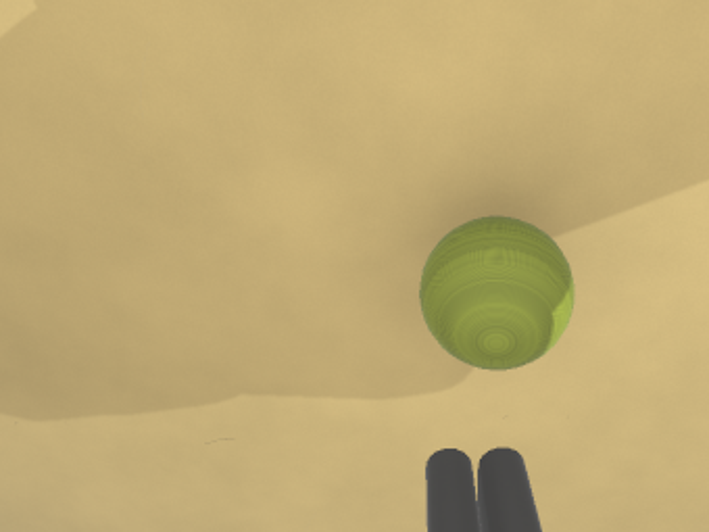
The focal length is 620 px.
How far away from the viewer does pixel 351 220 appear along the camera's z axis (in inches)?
7.53

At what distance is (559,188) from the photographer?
17.2 cm

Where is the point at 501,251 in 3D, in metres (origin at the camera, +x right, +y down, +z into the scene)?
(0.037, -0.004, 0.153)

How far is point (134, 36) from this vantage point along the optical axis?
171mm

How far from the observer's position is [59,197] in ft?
0.678

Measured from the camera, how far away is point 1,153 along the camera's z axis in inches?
7.91

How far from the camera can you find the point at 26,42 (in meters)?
0.178

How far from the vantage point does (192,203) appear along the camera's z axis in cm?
19.9

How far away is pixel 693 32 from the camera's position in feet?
0.468

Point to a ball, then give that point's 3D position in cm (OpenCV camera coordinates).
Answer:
(497, 293), at (3.5, 0.7, 15.0)
